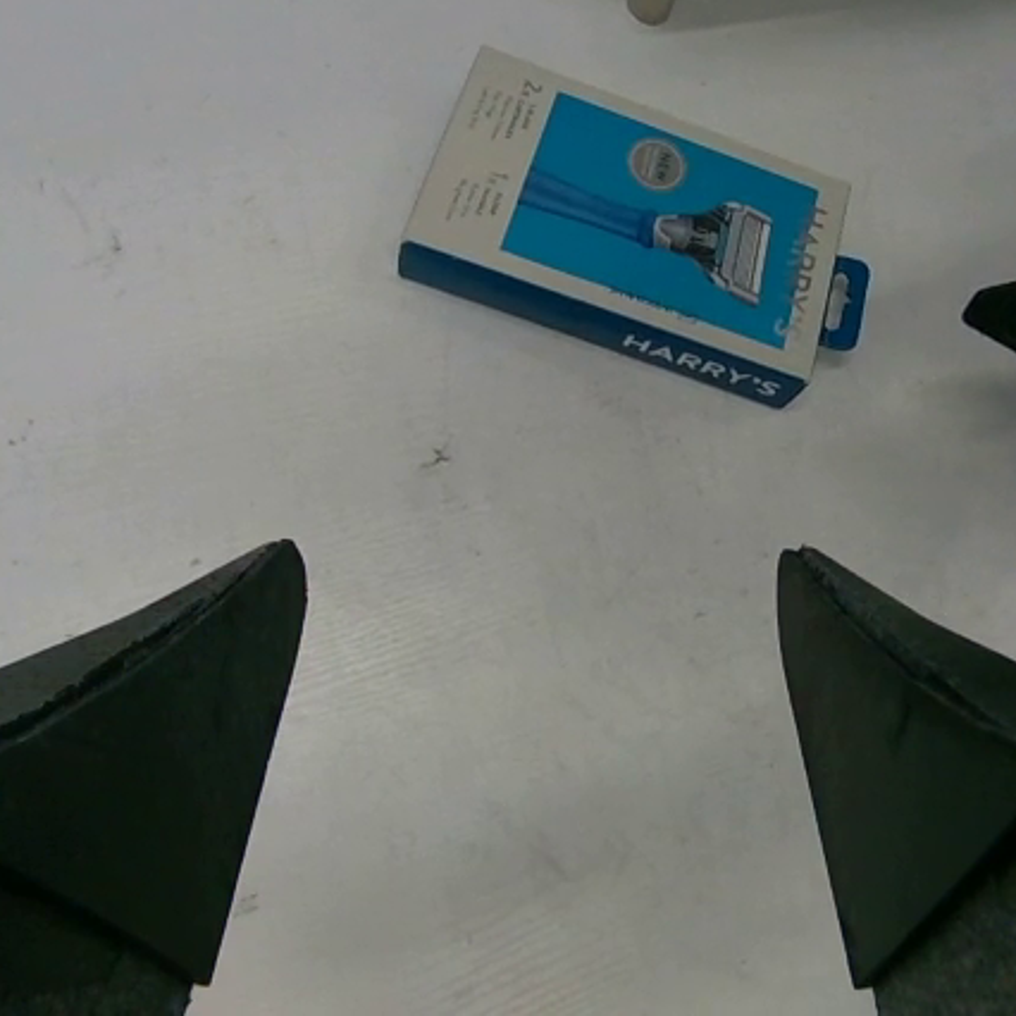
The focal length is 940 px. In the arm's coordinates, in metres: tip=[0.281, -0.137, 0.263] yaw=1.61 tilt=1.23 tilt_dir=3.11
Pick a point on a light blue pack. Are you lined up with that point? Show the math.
Light blue pack: pixel (575, 211)
Where the gripper would land if it went straight down: (446, 695)
Gap right in the picture ≈ 0.041 m
Gap up in the picture ≈ 0.207 m
Picture right, in the arm's axes = (cos(yaw), sin(yaw)) = (cos(1.61), sin(1.61)) = (-0.039, 0.999)
Picture up, in the arm's axes = (-sin(yaw), cos(yaw)) = (-0.999, -0.039)
Move = gap right × picture right + gap up × picture up = 0.041 × (-0.039, 0.999) + 0.207 × (-0.999, -0.039) = (-0.208, 0.033) m
New position = tip + move = (0.281, -0.137) + (-0.208, 0.033) = (0.073, -0.104) m
Length of the move = √((-0.208)² + 0.033²) = 0.211 m
Lined up (within 0.02 m)? 0.211 ≥ 0.02, so no
